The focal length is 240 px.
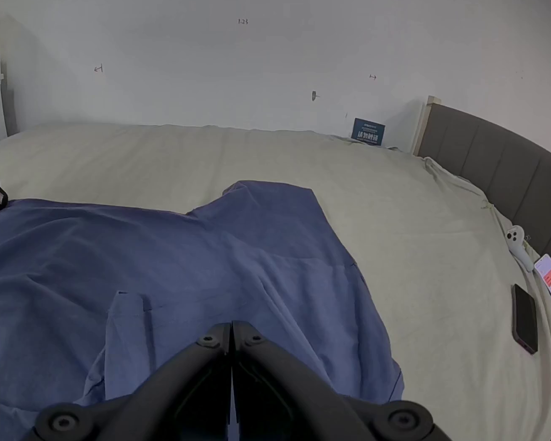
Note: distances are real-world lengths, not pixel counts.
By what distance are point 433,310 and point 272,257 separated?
228mm

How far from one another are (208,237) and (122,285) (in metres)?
0.12

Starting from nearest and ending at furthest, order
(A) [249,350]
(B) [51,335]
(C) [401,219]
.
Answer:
(A) [249,350] → (B) [51,335] → (C) [401,219]

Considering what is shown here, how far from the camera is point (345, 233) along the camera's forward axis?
1.203ft

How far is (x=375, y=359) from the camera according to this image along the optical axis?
0.603 ft

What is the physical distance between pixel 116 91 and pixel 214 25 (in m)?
0.52

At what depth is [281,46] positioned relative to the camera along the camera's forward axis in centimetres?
82.1

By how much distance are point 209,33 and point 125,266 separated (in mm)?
967

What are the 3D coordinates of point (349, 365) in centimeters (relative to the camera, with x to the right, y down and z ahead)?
(6.9, 12.6, 18.2)

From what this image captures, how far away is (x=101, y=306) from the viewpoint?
174mm

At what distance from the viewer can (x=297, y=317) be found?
219mm

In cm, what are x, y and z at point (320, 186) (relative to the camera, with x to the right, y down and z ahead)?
(9.4, -6.9, 49.4)

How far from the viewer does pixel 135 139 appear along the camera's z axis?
605 millimetres

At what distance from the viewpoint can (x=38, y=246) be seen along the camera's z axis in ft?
0.64

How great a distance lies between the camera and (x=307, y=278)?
10.28 inches

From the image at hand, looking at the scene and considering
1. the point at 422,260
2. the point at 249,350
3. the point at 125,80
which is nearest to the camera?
the point at 249,350

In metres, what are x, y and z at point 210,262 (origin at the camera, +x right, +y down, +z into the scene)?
(-0.071, 0.046, 0.254)

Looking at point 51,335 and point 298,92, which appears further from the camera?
point 298,92

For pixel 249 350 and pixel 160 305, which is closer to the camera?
pixel 249 350

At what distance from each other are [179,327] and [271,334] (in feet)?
0.27

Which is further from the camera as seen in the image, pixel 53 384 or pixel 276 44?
pixel 276 44

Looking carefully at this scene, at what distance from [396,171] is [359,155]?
139 mm

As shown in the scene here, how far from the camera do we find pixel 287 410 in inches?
2.19
